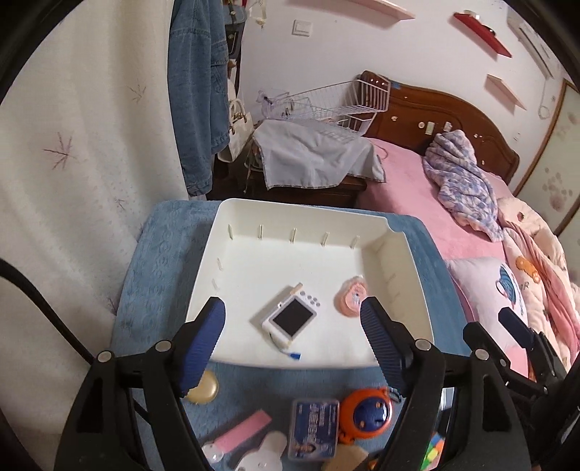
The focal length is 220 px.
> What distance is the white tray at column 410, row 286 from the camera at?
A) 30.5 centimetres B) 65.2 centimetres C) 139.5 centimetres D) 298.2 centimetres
A) 30.5 centimetres
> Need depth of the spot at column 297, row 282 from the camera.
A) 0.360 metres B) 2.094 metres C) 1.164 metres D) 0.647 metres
A) 0.360 metres
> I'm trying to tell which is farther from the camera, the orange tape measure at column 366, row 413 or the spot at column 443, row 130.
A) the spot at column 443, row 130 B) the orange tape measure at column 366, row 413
A) the spot at column 443, row 130
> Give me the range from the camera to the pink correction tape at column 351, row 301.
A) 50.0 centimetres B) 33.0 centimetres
B) 33.0 centimetres
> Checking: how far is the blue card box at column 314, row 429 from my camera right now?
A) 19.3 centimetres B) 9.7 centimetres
A) 19.3 centimetres
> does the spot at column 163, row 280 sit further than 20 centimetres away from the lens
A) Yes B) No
A) Yes
